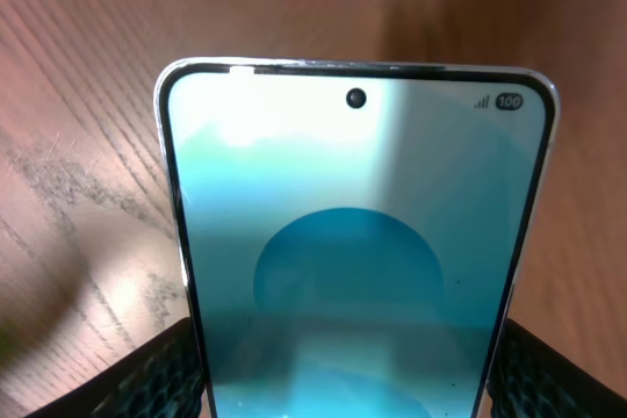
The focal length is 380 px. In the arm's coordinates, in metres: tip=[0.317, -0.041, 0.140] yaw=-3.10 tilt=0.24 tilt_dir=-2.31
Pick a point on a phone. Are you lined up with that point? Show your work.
Phone: pixel (355, 168)
Spot straight below the gripper: (338, 342)
Gap right in the picture: about 0.001 m
Gap up in the picture: about 0.046 m
Picture right, in the arm's axes = (cos(yaw), sin(yaw)) = (cos(-3.10), sin(-3.10)) = (-0.999, -0.042)
Picture up, in the arm's axes = (-sin(yaw), cos(yaw)) = (0.042, -0.999)
Move = gap right * picture right + gap up * picture up = 0.001 * (-0.999, -0.042) + 0.046 * (0.042, -0.999) = (0.001, -0.046) m
New position = tip + move = (0.317, -0.041) + (0.001, -0.046) = (0.318, -0.087) m
Distance to move = sqrt(0.001^2 + (-0.046)^2) = 0.046 m
Lined up (within 0.02 m)? 0.046 >= 0.02, so no
